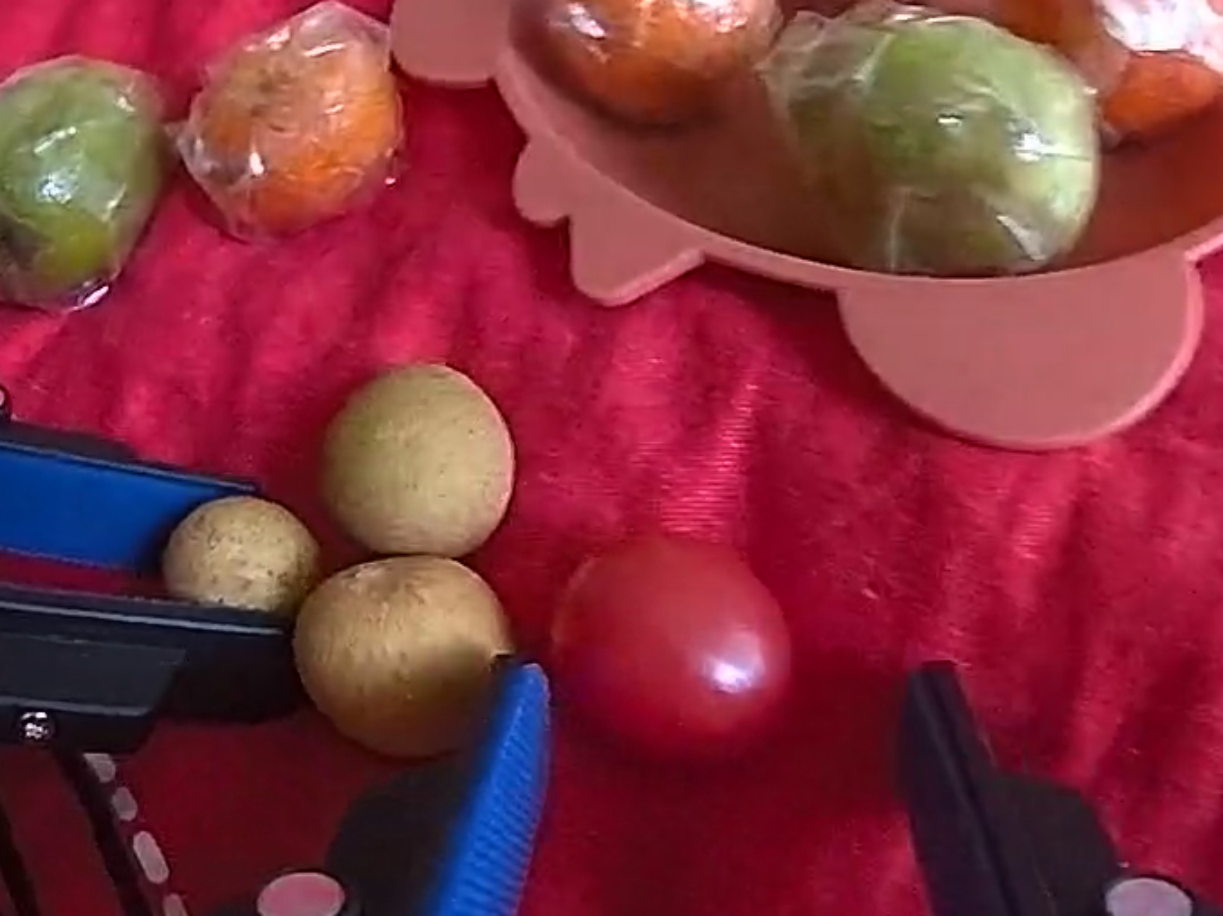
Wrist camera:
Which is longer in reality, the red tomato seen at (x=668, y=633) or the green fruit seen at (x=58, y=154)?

The green fruit

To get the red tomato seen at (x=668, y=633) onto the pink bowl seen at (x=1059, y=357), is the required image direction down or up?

Up

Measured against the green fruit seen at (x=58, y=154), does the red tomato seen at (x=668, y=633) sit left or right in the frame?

Right

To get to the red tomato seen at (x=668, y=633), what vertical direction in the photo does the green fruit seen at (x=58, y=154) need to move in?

Down

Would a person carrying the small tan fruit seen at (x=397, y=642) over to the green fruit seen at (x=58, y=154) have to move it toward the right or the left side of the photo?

Left

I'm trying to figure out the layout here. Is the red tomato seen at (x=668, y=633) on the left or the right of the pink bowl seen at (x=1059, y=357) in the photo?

Left

